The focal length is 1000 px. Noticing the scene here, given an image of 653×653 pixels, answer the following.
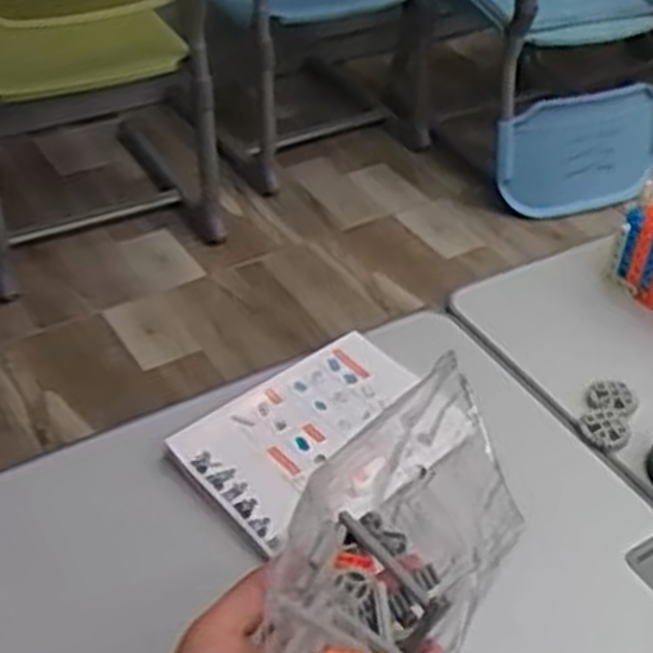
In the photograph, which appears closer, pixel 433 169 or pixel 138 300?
pixel 138 300

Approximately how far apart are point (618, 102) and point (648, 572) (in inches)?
55.52

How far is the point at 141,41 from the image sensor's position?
1.51 metres

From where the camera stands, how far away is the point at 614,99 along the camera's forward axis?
1.79 meters

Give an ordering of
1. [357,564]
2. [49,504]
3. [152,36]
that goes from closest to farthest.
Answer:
[357,564]
[49,504]
[152,36]

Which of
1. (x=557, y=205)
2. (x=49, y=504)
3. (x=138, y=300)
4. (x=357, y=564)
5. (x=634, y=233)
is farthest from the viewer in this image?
(x=557, y=205)

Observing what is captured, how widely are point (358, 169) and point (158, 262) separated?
1.556ft

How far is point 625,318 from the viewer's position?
0.69 m

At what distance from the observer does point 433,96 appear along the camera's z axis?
203.7 cm

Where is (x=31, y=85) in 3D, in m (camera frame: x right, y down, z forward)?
(-0.440, -0.360, 1.483)

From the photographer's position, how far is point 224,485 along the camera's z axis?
560 mm

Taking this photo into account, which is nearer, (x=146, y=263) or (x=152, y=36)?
(x=152, y=36)

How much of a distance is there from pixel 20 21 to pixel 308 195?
721 mm

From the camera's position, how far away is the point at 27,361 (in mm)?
1525

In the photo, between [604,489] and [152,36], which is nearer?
[604,489]

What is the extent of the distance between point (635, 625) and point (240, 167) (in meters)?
1.49

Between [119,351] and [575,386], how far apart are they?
1033mm

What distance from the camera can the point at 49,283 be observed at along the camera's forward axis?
1.73 metres

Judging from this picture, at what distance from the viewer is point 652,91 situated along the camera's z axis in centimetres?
181.6

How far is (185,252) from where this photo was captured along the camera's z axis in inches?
66.63

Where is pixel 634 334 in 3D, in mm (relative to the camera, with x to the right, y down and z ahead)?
(213, 6, 684)

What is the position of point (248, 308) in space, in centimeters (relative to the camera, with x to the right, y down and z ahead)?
(-13.4, -3.2, 172.9)

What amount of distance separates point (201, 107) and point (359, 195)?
458 mm
